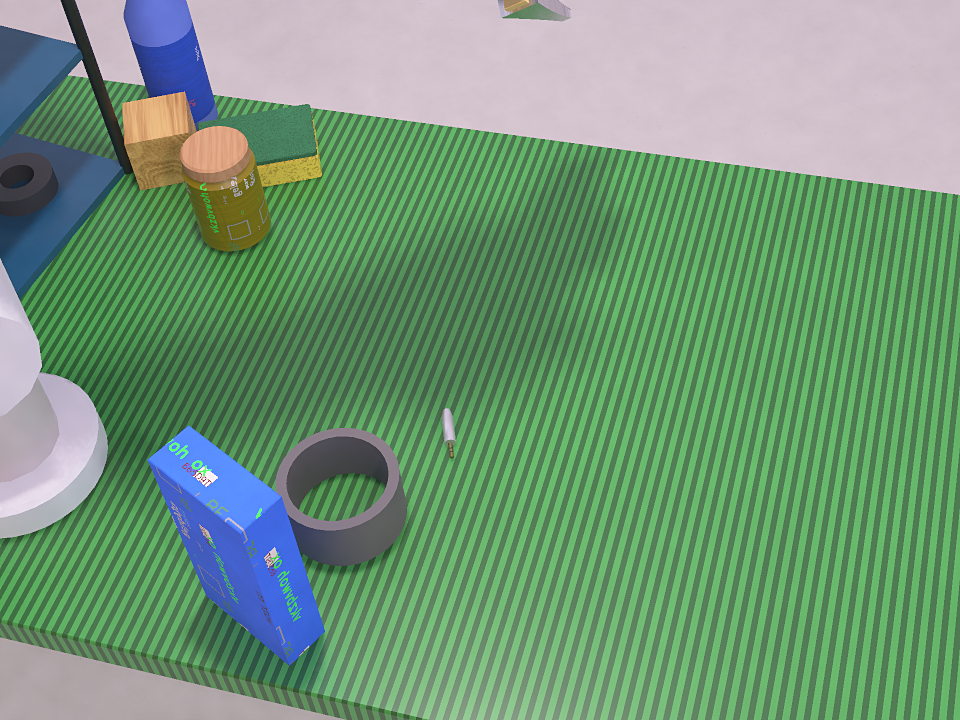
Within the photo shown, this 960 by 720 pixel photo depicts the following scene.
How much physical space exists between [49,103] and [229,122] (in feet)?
0.72

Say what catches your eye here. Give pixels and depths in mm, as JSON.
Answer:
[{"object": "jar", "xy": [225, 188], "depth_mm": 1242}, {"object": "plug", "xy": [448, 430], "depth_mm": 1149}]

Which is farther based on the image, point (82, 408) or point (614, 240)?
point (614, 240)

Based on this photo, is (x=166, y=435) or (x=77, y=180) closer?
(x=166, y=435)

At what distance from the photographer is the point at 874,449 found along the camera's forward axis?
1117 millimetres

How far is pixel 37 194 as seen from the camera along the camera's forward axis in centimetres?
133.7

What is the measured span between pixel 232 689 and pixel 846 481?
1.570 feet

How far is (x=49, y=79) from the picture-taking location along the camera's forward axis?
1248 mm

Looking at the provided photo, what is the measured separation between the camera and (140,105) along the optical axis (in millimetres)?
1354

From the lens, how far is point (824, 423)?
1136 mm

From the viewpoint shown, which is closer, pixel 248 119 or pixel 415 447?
pixel 415 447

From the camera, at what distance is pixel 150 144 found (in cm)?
132.8

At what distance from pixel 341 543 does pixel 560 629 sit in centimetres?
17.0

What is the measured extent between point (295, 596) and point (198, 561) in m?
0.08

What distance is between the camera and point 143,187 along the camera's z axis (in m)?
1.36

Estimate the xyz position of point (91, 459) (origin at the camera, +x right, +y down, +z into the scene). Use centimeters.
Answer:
(-30.1, 7.7, 113.4)

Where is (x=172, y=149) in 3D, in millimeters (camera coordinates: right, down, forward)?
(-281, -192, 1337)

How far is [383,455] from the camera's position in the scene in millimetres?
1090
